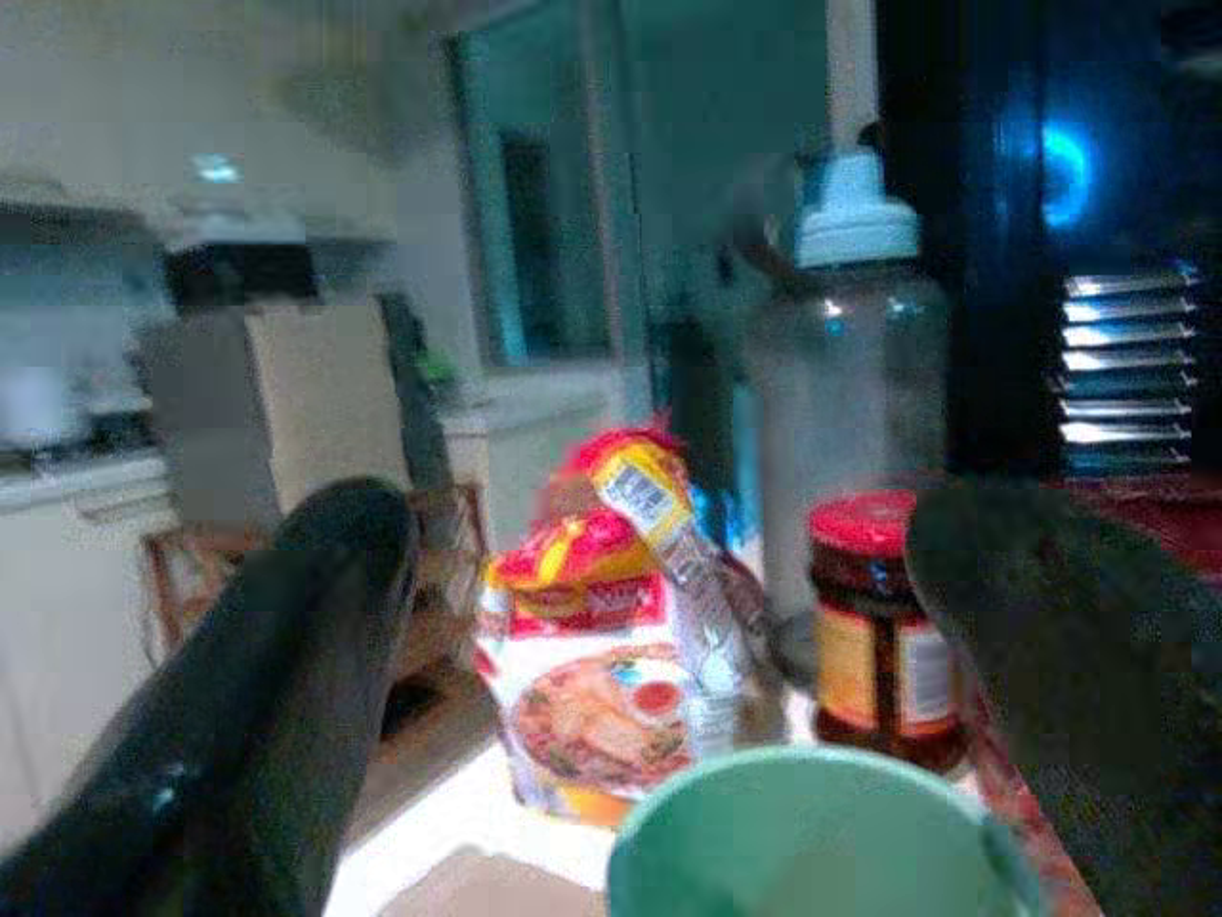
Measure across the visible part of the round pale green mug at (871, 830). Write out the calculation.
Real size ≈ 8.2 cm
Endpoints: (623, 830), (1007, 830)
Size in pixels = 1007 - 623 = 384 px
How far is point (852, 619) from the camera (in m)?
0.294
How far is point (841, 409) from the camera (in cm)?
34.2
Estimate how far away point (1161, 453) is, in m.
0.357
